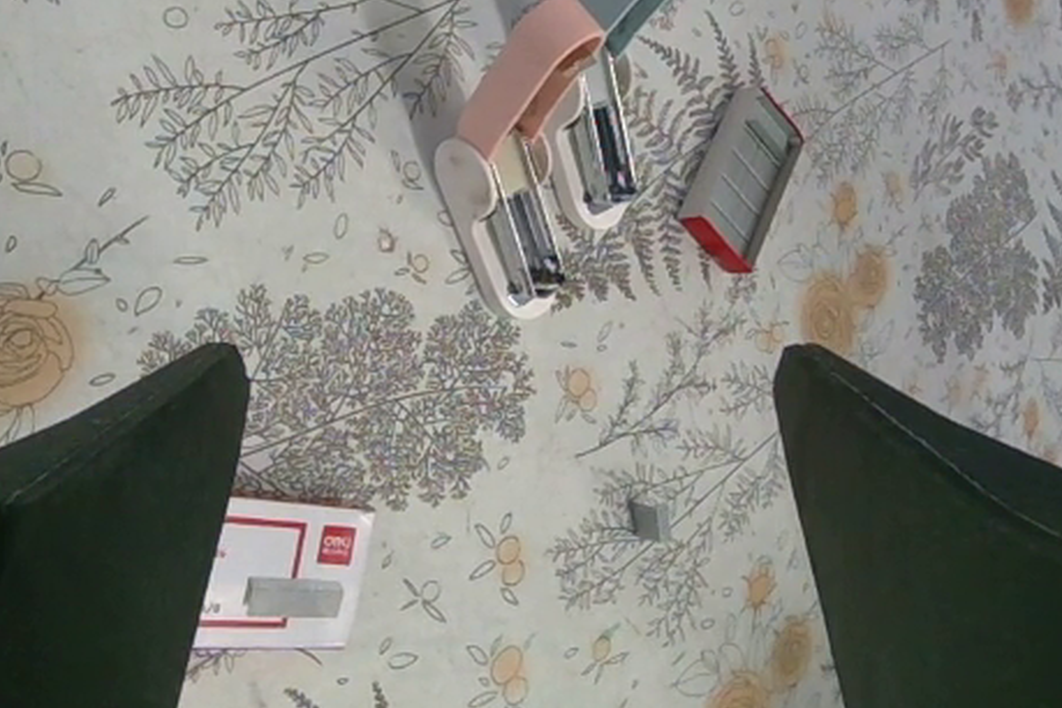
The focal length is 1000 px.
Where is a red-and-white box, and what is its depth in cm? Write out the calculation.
Position in the image: (283, 540)
Edges: (277, 647), (291, 502)
Size in pixels = sqrt((291 - 277)**2 + (647 - 502)**2) = 146 px
Real size ~ 3.7 cm
Distance = focal length * real size / size in pixels = 1000 * 3.7 / 146 = 25.3 cm
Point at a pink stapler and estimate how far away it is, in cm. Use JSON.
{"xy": [493, 160], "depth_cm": 29.5}
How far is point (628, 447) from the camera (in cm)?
36.1
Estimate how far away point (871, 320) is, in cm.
47.1
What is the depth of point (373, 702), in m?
0.289
